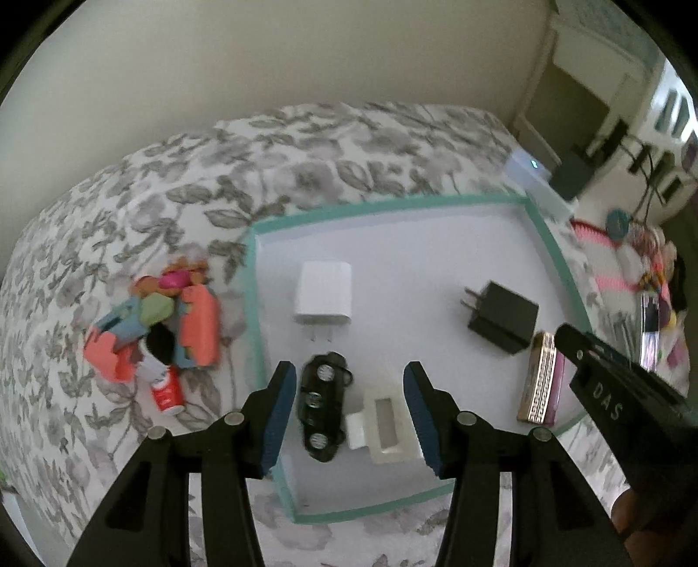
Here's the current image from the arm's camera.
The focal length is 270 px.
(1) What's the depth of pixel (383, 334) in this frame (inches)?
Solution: The camera is 8.1 inches from pixel (383, 334).
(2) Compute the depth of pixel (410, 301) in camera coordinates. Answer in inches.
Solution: Roughly 8.5 inches from the viewpoint.
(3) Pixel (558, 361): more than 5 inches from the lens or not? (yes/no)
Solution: yes
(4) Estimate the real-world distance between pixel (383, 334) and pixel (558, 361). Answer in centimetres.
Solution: I get 16.5 centimetres.
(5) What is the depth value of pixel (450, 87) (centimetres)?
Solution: The camera is 35.1 centimetres from pixel (450, 87).
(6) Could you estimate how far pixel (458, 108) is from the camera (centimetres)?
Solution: The camera is 35.5 centimetres from pixel (458, 108).
